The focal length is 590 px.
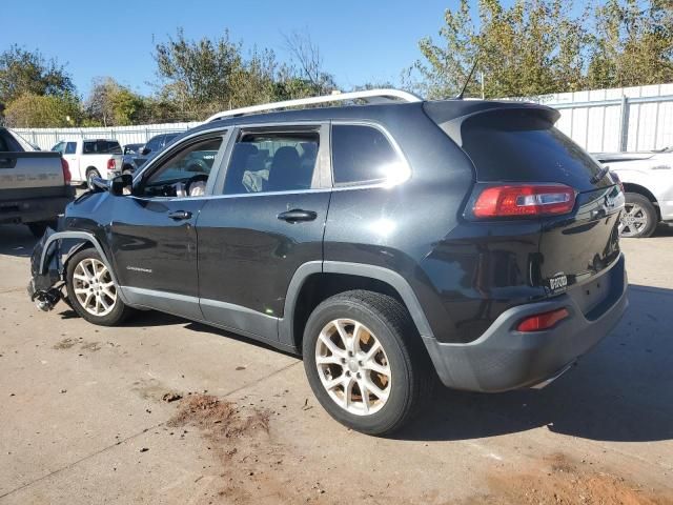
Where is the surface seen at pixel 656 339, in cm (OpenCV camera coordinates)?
(250, 68, 457)

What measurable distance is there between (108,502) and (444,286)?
74.5 inches

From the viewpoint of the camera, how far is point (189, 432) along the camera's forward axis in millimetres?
3395

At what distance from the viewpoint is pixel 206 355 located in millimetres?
4566

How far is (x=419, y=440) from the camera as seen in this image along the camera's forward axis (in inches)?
127

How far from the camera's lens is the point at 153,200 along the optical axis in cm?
453

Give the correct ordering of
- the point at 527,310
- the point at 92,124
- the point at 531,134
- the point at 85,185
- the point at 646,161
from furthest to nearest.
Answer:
the point at 92,124 > the point at 85,185 > the point at 646,161 > the point at 531,134 > the point at 527,310

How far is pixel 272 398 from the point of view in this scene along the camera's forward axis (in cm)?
381

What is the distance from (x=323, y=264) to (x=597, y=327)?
151 cm

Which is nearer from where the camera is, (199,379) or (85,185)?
(199,379)

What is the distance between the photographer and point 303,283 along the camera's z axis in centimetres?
343

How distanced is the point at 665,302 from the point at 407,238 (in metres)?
3.72

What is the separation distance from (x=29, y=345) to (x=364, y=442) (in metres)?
3.23

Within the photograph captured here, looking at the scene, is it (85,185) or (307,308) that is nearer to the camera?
(307,308)

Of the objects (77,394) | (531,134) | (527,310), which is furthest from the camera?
(77,394)

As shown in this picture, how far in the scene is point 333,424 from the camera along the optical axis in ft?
11.3

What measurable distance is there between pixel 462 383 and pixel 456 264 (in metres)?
0.62

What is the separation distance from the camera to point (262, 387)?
3975 millimetres

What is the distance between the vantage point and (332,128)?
3.46m

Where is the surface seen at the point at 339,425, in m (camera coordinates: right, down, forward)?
(0.02, 1.01, 3.43)

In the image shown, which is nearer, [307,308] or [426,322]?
[426,322]

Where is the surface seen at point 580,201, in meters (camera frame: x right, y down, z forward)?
(1.26, -0.26, 3.03)

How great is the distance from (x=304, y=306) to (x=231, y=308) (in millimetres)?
630
